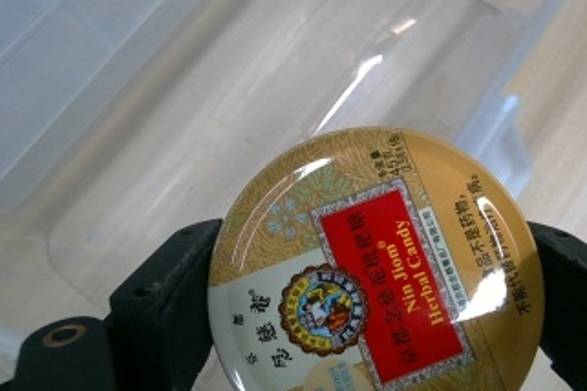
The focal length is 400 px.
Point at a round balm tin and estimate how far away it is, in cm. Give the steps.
Location: (377, 280)
Edge pixels: (211, 282), (540, 282)
Apparent span = 540 - 211 = 329 px
True span ~ 6.6 cm
Depth = focal length * true span / apparent span = 400 * 6.6 / 329 = 8.0 cm
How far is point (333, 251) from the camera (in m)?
0.08
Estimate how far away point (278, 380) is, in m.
0.08
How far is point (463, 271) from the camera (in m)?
0.08
